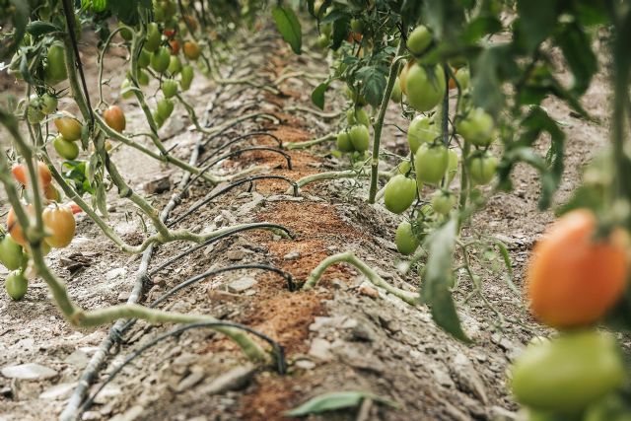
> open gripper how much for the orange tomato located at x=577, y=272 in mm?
54 mm
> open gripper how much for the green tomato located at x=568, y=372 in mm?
43 mm
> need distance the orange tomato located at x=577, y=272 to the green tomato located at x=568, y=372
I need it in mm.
55 mm
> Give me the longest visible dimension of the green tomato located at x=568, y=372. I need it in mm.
63 mm
